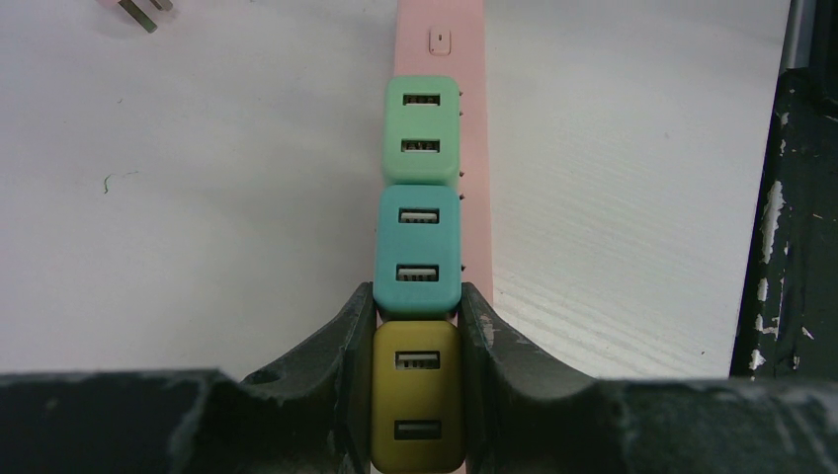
How wide should I open the fingers to get around the teal plug at 417,281?
Around 2.5 cm.
Depth to the yellow plug at 417,430, please.
Around 11.2 cm.
Which object lies further away from the lens, the teal plug at 417,281 or the pale pink power strip?
The pale pink power strip.
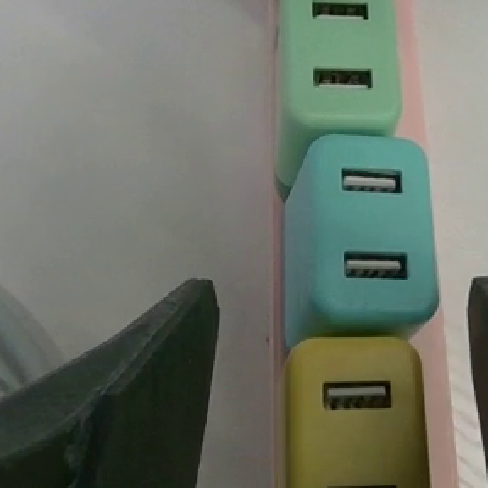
Depth to the yellow plug at 358,461, please.
Around 12.7 cm.
